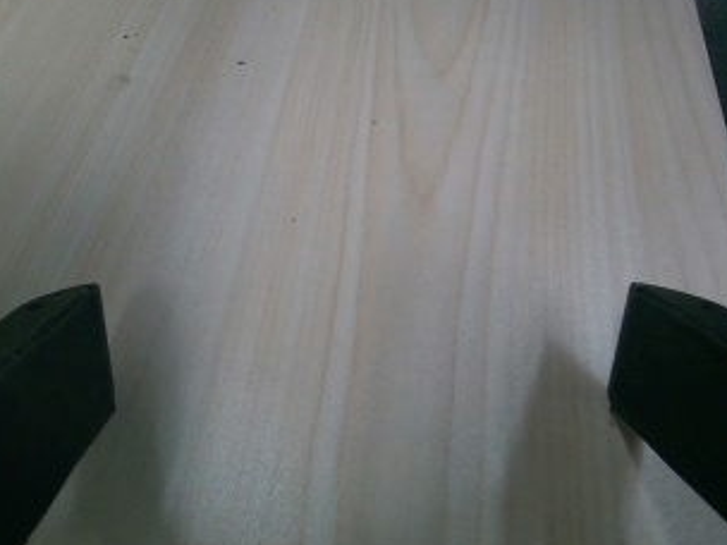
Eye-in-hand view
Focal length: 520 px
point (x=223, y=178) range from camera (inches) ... 5
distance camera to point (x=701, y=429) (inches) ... 3
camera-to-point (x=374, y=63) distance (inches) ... 5
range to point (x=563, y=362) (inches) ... 4
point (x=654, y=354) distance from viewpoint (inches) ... 3
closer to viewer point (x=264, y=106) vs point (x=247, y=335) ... point (x=247, y=335)
